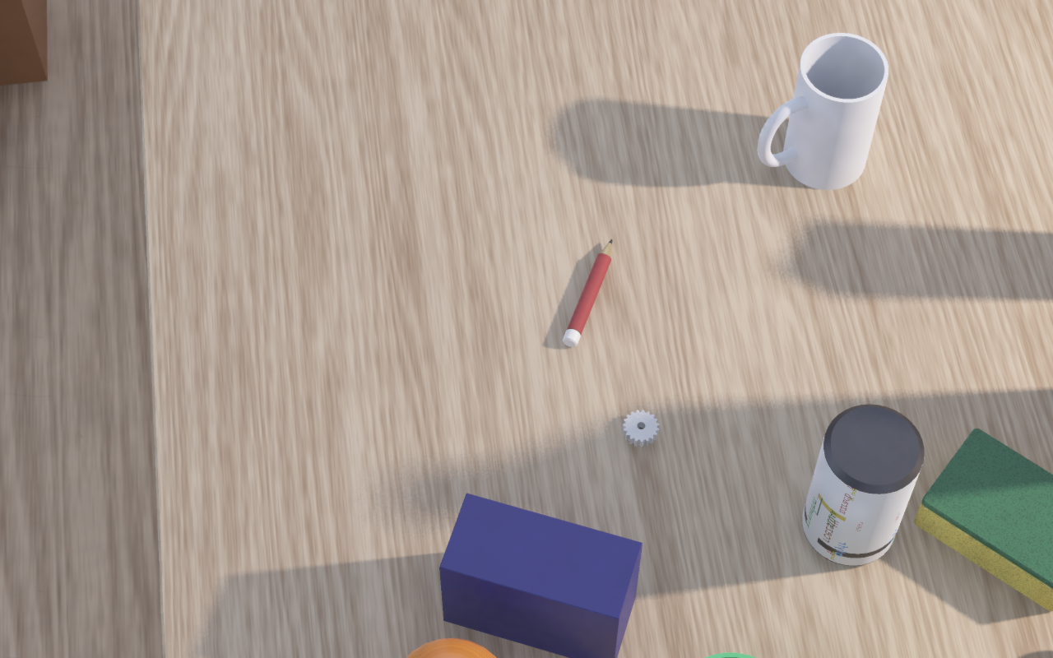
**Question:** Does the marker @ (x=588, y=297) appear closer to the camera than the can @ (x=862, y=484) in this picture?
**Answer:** No

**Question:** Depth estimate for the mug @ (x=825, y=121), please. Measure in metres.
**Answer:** About 1.48 metres

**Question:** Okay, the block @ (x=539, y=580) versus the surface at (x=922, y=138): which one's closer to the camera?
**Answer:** The block @ (x=539, y=580)

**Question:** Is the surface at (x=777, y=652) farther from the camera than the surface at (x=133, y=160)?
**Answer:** No

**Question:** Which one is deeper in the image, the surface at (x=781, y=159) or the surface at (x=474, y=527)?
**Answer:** The surface at (x=781, y=159)

